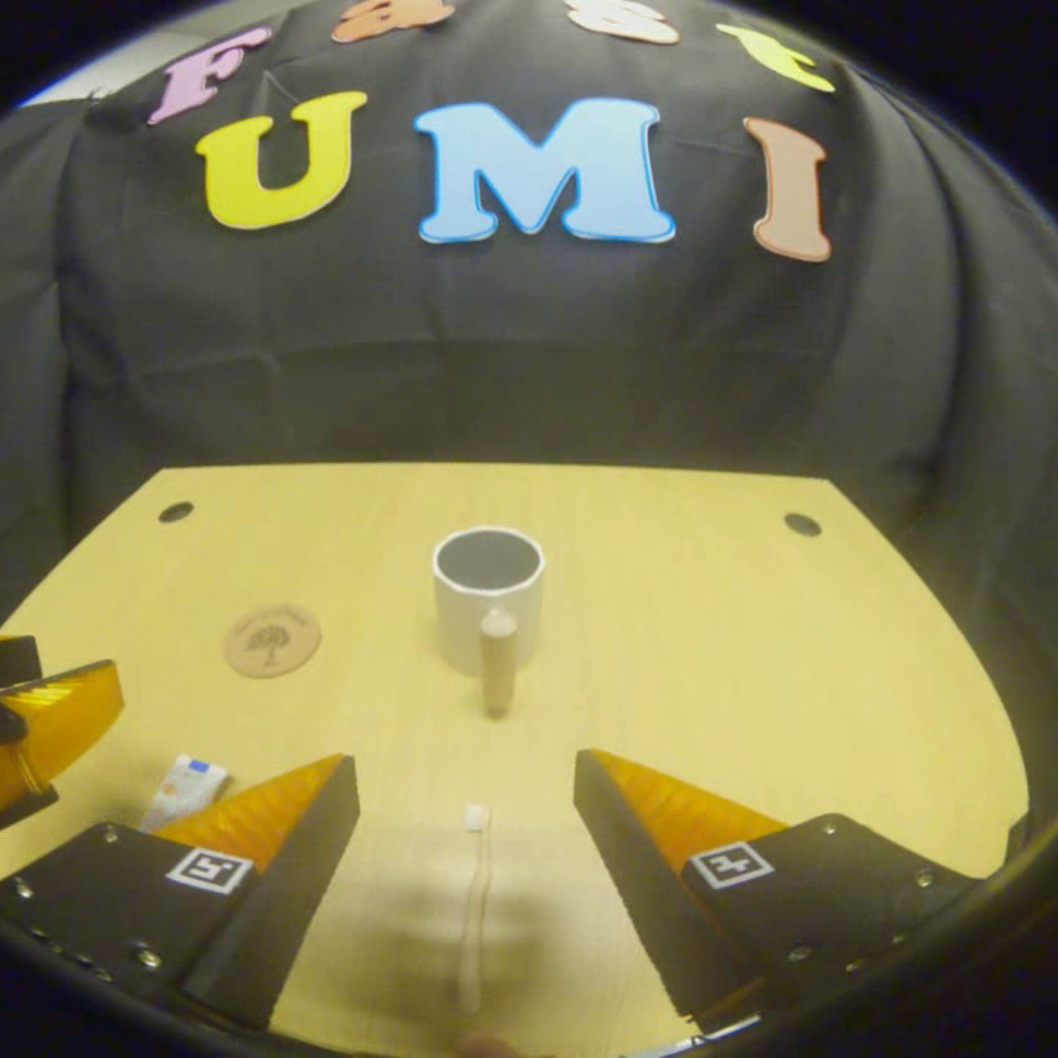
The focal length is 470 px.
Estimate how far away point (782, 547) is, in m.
0.47
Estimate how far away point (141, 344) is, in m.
0.62
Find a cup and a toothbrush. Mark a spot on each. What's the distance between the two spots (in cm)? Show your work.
Cup: pixel (487, 560), depth ~ 36.7 cm
Toothbrush: pixel (473, 810), depth ~ 25.1 cm
Gap across the image ~ 17.5 cm
Depth gap = 36.7 - 25.1 = 11.6 cm
Straight-line distance = sqrt(gap across the image**2 + depth gap**2) = sqrt(17.5**2 + 11.6**2) = 21.0 cm
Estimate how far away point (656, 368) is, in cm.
59.2
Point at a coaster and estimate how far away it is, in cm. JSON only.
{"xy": [271, 641], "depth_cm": 36.9}
